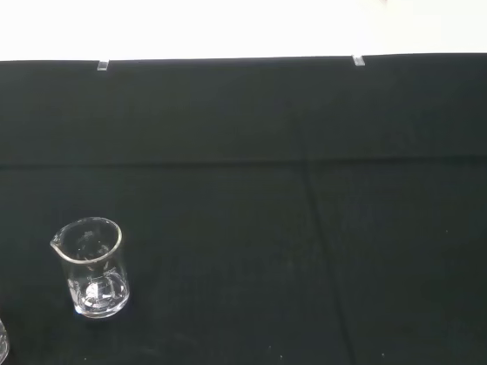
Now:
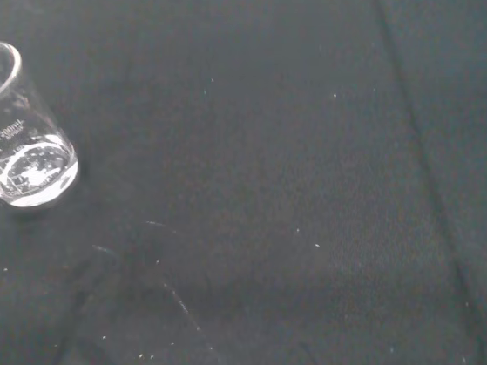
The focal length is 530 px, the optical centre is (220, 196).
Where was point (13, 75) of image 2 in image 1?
[118, 242]
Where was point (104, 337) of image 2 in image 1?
out of view
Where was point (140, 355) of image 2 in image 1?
out of view
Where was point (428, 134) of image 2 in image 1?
[341, 294]
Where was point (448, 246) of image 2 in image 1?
[351, 361]
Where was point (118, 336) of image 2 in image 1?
out of view
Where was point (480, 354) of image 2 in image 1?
out of view
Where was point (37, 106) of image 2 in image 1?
[121, 258]
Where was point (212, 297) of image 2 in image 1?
out of view
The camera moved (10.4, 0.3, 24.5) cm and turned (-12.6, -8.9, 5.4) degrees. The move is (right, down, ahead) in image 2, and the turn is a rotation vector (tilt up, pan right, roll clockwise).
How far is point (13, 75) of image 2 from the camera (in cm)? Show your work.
Same point in image 1: (118, 242)
Lens distortion: small
Corrected for the turn = (118, 242) rotated by (12.6, 8.9, -5.4) degrees = (201, 131)
Disparity in x = 201 − 13 = 188 px
Pixels from centre = 201 − 220 = -19 px
Depth = (focal length × move right − pixels from centre × move ahead) ÷ disparity = (530 × 10.4 − (-19) × 24.5) ÷ 188 = (5512 − (-465.5)) ÷ 188 = 5977.5 ÷ 188 = 31.8 cm
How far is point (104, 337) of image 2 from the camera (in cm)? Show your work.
Same point in image 1: out of view, so can't triangulate
Depth by eye ≈ 31.4 cm
